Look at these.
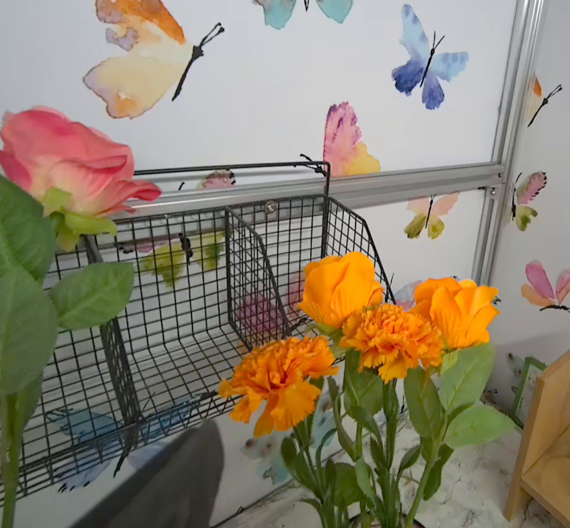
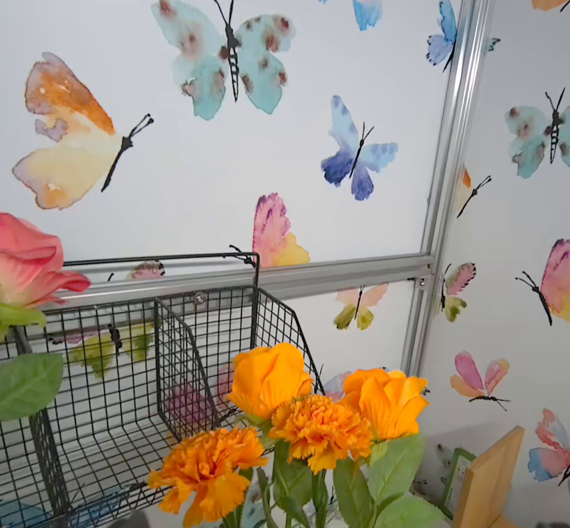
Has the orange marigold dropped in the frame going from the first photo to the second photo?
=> Yes
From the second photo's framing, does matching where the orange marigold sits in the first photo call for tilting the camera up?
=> No
